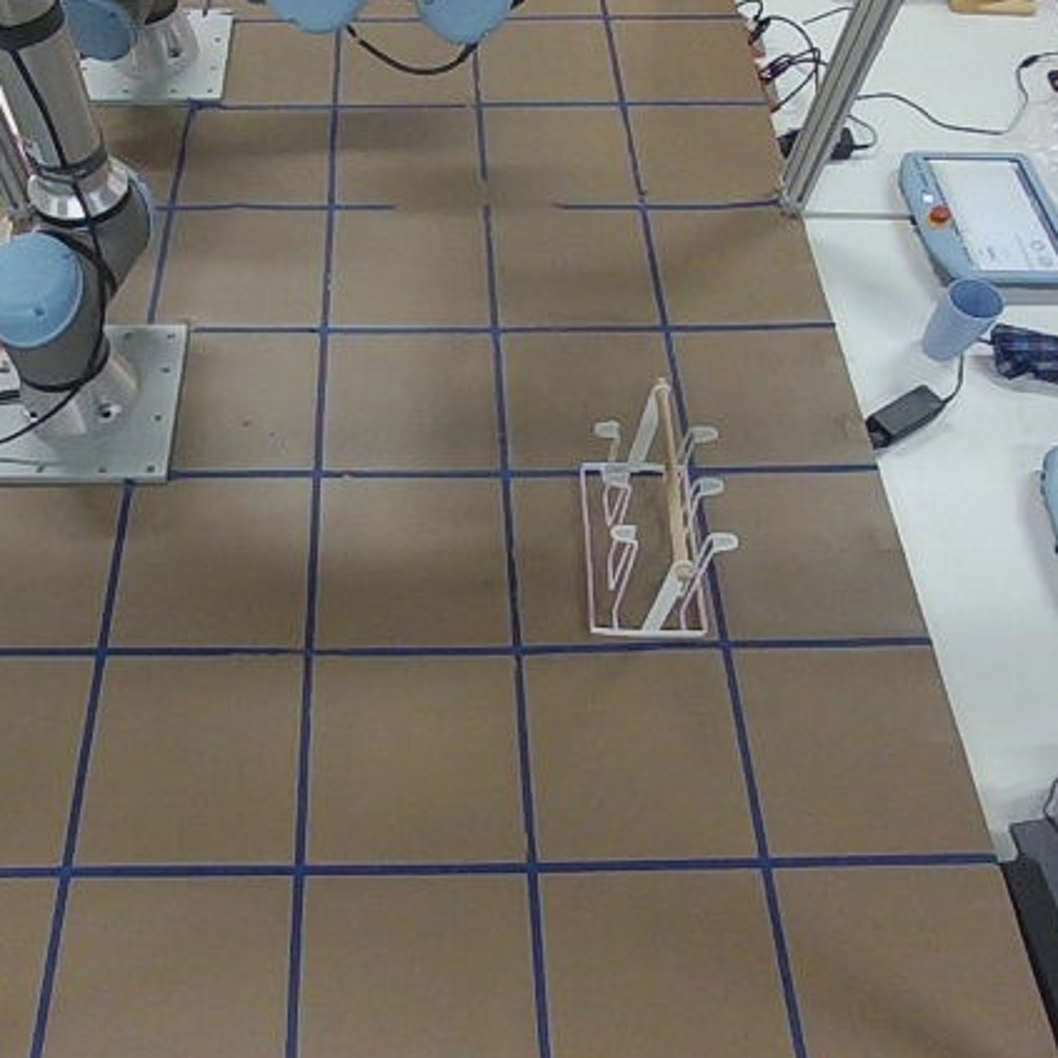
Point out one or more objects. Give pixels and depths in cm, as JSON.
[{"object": "white wire cup rack", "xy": [646, 551], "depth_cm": 111.8}, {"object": "black power adapter", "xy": [889, 421], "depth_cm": 128.5}, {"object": "blue cup on desk", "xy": [966, 308], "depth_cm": 130.4}, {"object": "blue plaid folded umbrella", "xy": [1019, 351], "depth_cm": 133.1}]
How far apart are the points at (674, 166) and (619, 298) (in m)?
0.305
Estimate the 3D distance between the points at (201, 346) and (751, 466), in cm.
75.7
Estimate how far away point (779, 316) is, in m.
1.306
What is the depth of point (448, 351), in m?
1.282
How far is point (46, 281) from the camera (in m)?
1.028
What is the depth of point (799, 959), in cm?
90.0
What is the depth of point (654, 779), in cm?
98.9
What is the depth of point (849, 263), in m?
1.460
